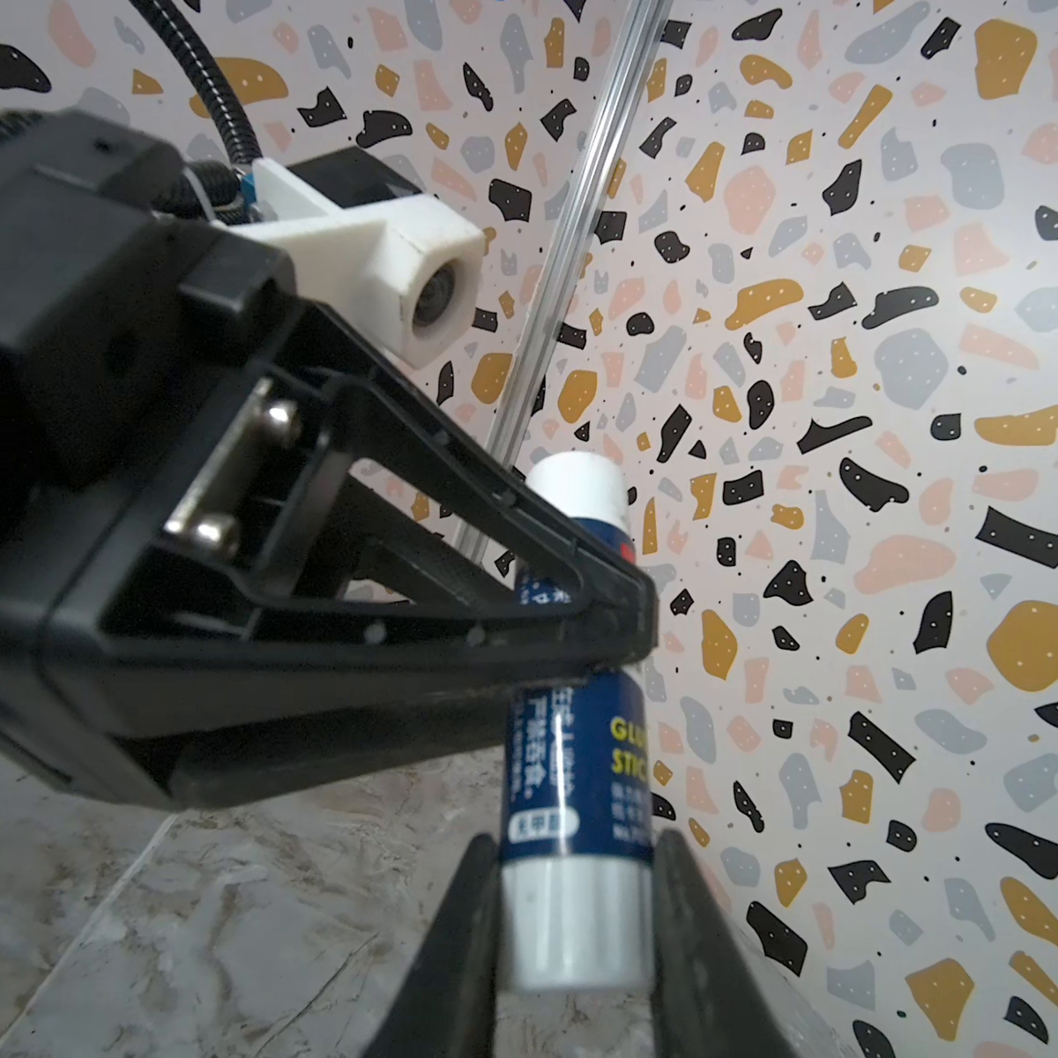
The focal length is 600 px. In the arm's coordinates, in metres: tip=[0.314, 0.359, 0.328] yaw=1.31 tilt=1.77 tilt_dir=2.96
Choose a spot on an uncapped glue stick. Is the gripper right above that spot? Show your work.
Uncapped glue stick: at (579, 750)
Where the gripper would land: (569, 863)
Error right in the image ≈ -0.004 m
Error up in the image ≈ 0.004 m
Image right, in the arm's axes = (cos(yaw), sin(yaw)) = (cos(1.31), sin(1.31)) = (0.258, 0.966)
Image up, in the arm's axes = (-sin(yaw), cos(yaw)) = (-0.966, 0.258)
Move = error right · image right + error up · image up = -0.004 · (0.258, 0.966) + 0.004 · (-0.966, 0.258) = (-0.005, -0.003) m
New position = tip + move = (0.314, 0.359) + (-0.005, -0.003) = (0.309, 0.356) m
Length of the move = √((-0.005)² + (-0.003)²) = 0.006 m
Lined up (within 0.02 m)? 0.006 < 0.02, so yes
